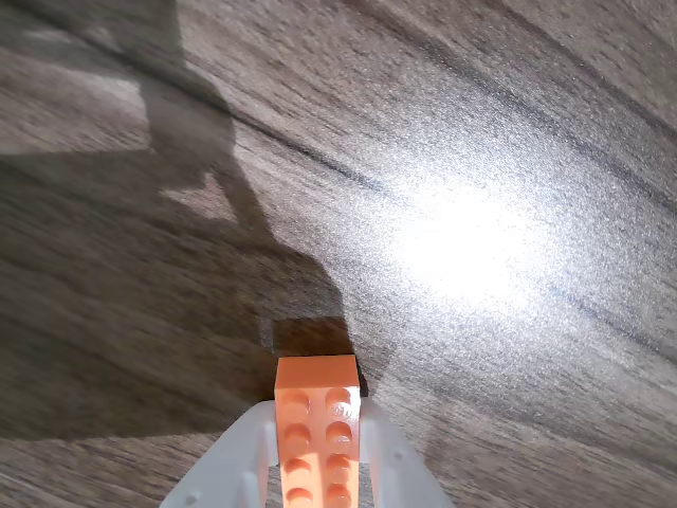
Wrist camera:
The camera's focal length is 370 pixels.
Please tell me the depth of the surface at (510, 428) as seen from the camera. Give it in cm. 9.6 centimeters
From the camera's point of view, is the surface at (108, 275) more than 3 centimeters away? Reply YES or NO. YES
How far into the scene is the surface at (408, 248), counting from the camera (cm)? 8.0 centimeters
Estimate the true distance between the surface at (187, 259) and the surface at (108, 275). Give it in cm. 1.7 centimeters
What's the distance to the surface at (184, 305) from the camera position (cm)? 8.0 centimeters
